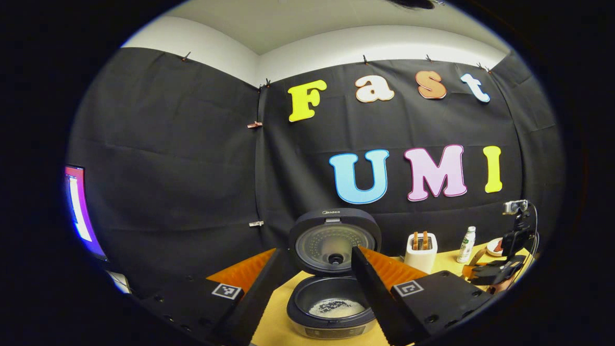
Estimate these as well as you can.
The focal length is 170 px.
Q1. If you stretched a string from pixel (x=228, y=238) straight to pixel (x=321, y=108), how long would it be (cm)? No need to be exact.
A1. 106

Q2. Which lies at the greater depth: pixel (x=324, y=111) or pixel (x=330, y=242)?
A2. pixel (x=324, y=111)

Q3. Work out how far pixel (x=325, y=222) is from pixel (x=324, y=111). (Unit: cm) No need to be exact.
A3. 85

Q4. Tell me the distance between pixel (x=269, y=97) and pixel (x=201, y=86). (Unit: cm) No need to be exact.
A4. 58

